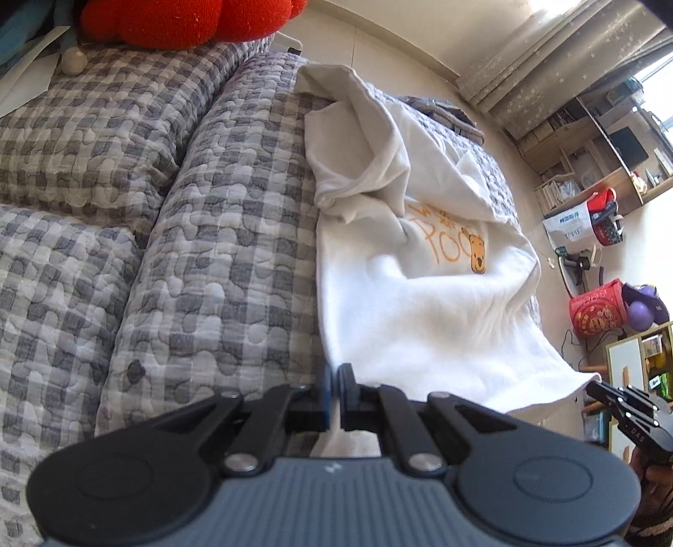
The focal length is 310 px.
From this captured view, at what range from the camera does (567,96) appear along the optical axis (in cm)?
141.4

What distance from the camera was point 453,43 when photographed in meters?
1.52

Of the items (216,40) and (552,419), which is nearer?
(216,40)

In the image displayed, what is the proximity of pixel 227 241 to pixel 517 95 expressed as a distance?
7.681ft

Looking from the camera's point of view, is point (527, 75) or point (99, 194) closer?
point (99, 194)

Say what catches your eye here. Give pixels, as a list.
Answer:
- white T-shirt (421,295)

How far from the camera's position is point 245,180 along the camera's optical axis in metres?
0.27

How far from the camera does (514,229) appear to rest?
0.39 metres

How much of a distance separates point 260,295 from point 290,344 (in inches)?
1.69

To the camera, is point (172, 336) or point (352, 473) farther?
point (172, 336)

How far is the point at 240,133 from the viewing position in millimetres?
292

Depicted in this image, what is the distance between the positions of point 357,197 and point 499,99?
2180mm

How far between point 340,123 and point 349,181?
0.343ft

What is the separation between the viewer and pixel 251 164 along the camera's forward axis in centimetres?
27.8

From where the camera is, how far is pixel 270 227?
0.845 ft

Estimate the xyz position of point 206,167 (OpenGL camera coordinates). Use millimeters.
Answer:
(-120, 123, -266)

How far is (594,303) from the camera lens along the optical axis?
1281mm

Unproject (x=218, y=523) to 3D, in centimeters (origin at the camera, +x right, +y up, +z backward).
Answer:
(-2.0, -4.0, -4.2)
